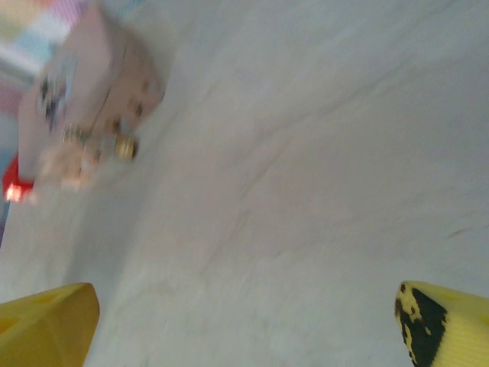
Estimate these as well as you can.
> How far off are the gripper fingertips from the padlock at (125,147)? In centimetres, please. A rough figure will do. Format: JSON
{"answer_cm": 39}
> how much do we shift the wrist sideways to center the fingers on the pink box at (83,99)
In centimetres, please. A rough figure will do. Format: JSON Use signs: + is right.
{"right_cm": -21}
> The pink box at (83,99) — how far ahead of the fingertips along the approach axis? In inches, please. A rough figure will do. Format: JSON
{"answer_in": 13}
